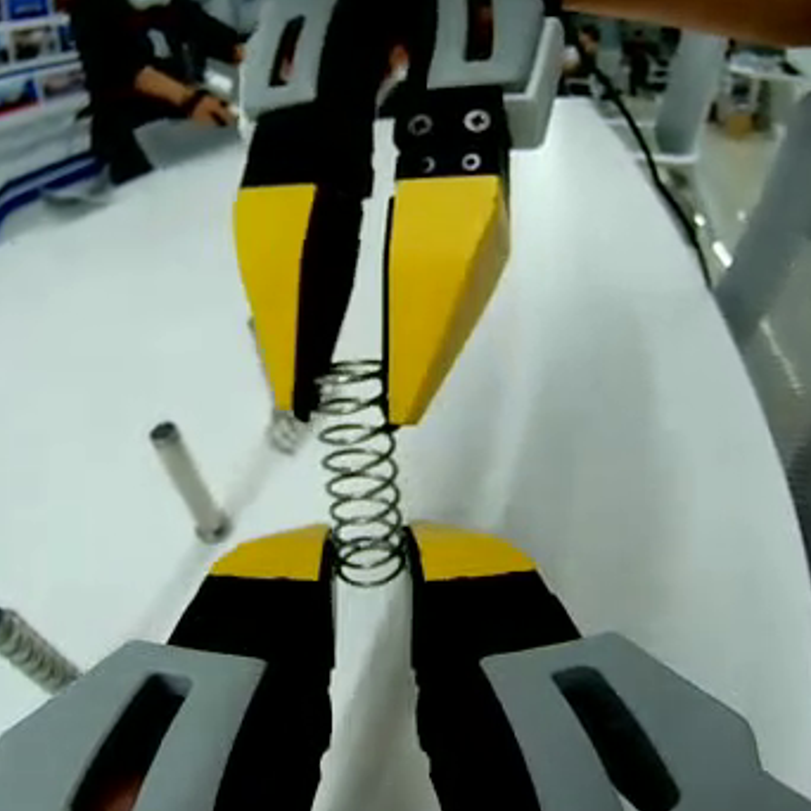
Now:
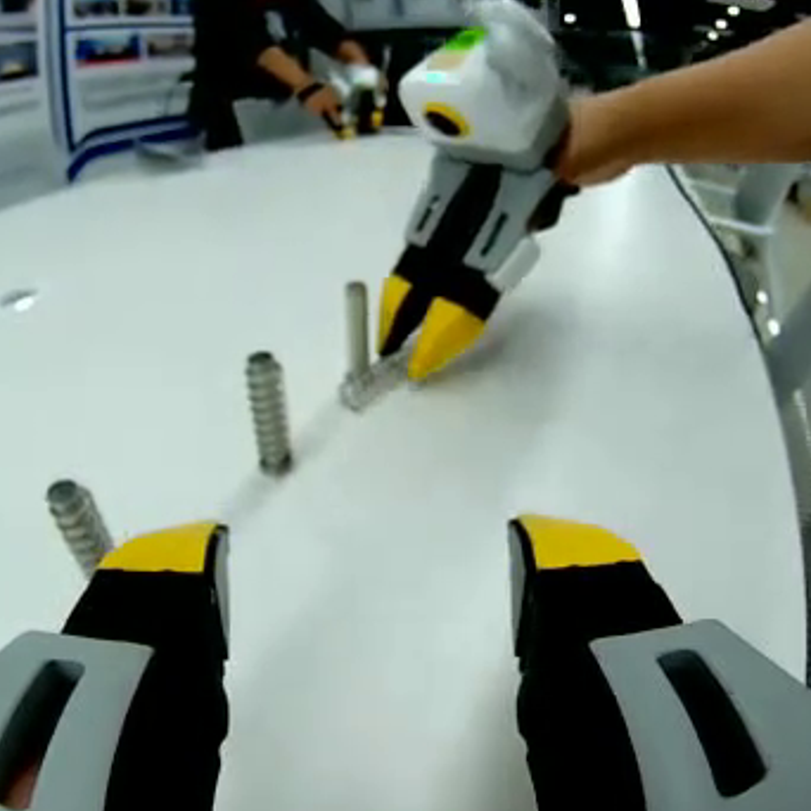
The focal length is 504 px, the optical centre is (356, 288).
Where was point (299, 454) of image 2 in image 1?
[233, 513]
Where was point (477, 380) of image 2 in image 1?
hidden
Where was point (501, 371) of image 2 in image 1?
hidden
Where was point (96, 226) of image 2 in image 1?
[12, 289]
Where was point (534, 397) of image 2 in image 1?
[474, 398]
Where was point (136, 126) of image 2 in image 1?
[44, 172]
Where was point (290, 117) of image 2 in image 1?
[191, 132]
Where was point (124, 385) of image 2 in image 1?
[54, 465]
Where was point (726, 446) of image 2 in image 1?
[693, 412]
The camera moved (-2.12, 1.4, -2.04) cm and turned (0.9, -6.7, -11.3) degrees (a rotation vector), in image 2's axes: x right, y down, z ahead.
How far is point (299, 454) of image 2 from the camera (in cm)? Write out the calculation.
Same point in image 1: (233, 513)
Lens distortion: too large to triangulate
Depth: about 22.5 cm
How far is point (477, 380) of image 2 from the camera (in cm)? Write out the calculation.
Same point in image 1: hidden, so can't triangulate
Depth: about 27.6 cm
